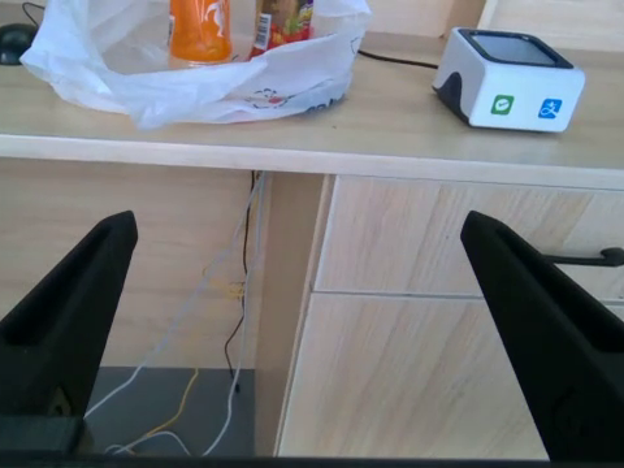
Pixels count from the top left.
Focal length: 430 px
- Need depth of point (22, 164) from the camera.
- Roughly 31.4 inches.
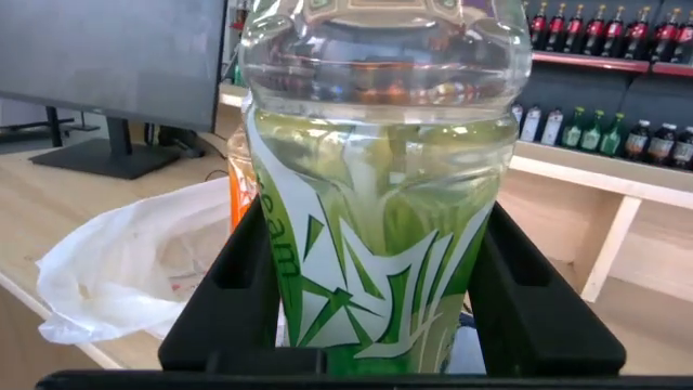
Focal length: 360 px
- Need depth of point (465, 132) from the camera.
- Roughly 2.8 inches.
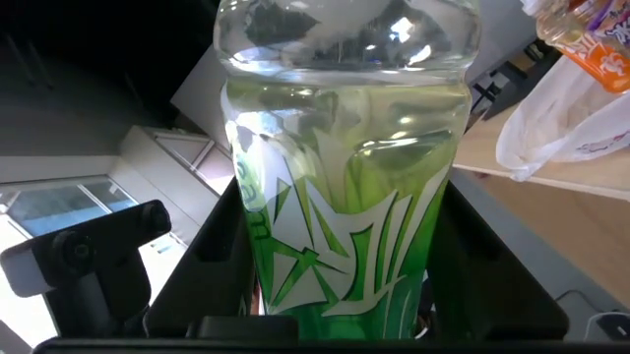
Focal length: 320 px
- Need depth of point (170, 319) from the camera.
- Roughly 2.6 inches.
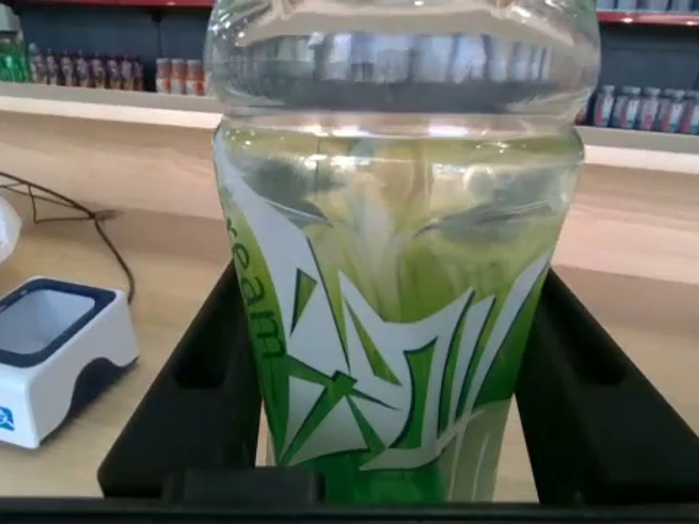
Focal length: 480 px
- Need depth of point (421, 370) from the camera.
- Roughly 3.1 inches.
